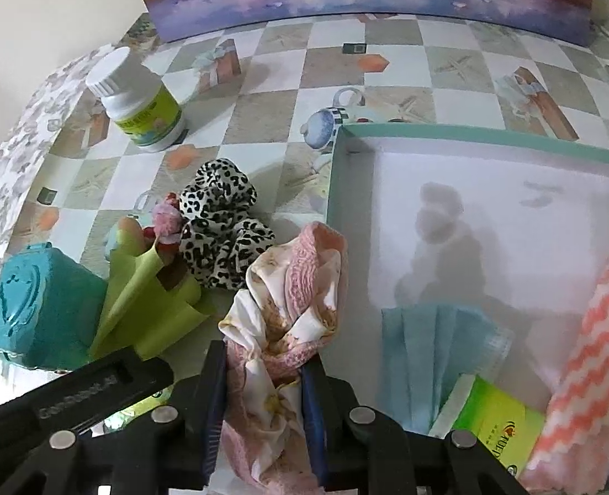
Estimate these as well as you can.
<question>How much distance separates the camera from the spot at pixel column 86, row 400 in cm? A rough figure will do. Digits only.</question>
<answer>10</answer>
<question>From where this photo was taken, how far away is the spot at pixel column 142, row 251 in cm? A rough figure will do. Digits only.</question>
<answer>22</answer>
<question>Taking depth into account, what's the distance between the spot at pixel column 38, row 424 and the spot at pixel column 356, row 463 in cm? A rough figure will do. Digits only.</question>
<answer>10</answer>
